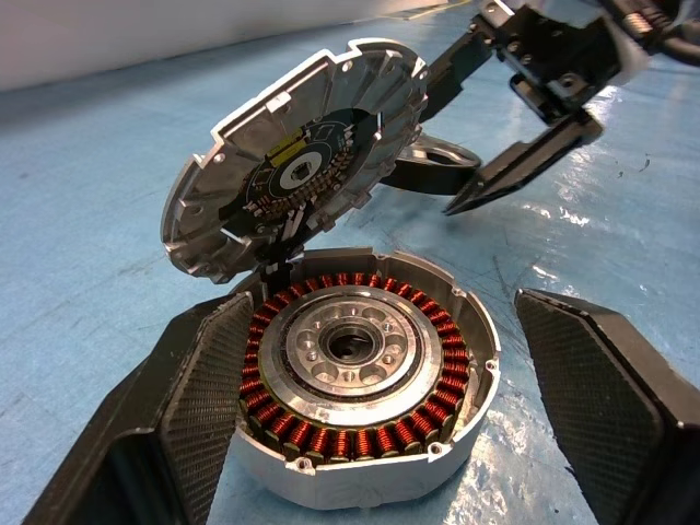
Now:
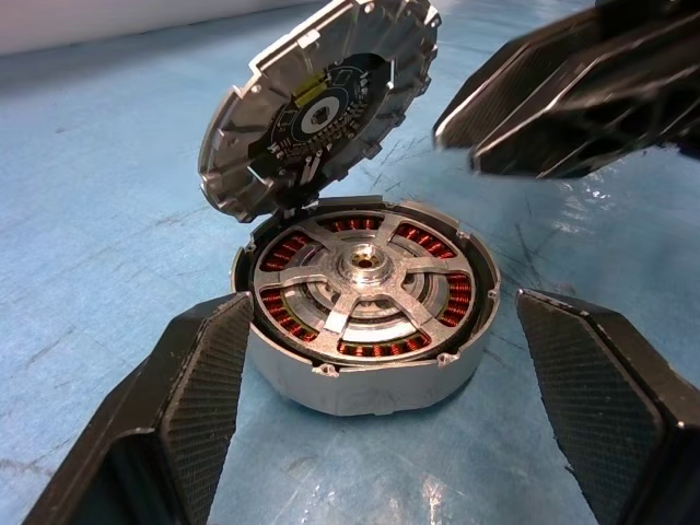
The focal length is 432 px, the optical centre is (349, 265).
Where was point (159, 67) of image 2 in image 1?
[131, 105]
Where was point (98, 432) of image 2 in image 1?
on the gripper
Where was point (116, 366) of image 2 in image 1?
[66, 439]
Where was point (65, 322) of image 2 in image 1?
[12, 389]
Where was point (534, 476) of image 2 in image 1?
out of view
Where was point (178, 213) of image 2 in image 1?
[143, 260]
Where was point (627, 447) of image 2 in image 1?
on the gripper
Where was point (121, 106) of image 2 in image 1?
[91, 147]
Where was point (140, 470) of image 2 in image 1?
on the gripper
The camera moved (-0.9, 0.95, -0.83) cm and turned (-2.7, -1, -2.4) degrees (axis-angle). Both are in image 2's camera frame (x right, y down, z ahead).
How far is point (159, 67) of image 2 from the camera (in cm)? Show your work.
In image 1: (131, 105)
Lens distortion: small
Without the rotation = (131, 105) rotated by (2.7, 1, 2.4) degrees = (144, 74)
Shift in x = 144 - 159 = -15 px
Pixels from centre = 144 - 349 = -205 px
Depth = (focal length * move right - pixels from centre * move ahead) / shift = (432 * (-0.9) - (-205) * (-0.83)) / (-15) = (-388.8 - 170.15) / (-15) = -558.95 / (-15) = 37.3 cm
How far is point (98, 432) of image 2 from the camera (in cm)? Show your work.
In image 1: it moves with the camera, so can't triangulate
Depth: about 5.7 cm
